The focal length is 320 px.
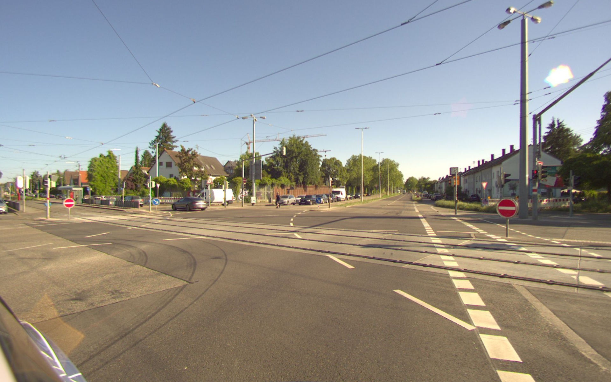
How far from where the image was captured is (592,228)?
13.6 meters

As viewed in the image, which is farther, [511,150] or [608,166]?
[511,150]

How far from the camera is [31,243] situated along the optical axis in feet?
35.6

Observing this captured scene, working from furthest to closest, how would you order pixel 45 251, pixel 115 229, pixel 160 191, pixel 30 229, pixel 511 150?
pixel 511 150 → pixel 160 191 → pixel 30 229 → pixel 115 229 → pixel 45 251

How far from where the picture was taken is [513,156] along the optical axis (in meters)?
54.5

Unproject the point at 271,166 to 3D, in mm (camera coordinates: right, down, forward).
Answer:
(-6869, -5319, 75023)

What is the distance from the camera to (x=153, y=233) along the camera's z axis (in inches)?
528

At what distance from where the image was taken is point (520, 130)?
2024 cm

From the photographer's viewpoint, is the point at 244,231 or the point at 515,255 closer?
the point at 515,255

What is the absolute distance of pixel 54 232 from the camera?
14511 millimetres

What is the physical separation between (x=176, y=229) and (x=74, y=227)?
6.73 metres

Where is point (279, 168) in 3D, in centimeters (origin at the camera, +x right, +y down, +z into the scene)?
(-470, -454, 6969)

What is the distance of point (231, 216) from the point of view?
80.6 feet

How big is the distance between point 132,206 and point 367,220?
28.8 metres

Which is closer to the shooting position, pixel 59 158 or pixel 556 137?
pixel 59 158

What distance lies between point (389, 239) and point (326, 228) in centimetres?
430

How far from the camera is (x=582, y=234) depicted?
11.3 m

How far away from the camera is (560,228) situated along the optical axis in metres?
13.4

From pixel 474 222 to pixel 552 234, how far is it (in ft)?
16.7

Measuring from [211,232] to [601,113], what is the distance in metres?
70.5

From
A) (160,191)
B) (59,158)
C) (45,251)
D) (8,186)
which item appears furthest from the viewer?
(160,191)

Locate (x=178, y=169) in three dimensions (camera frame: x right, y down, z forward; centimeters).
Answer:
(-2770, -446, 7161)

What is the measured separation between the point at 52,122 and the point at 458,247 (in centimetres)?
2146
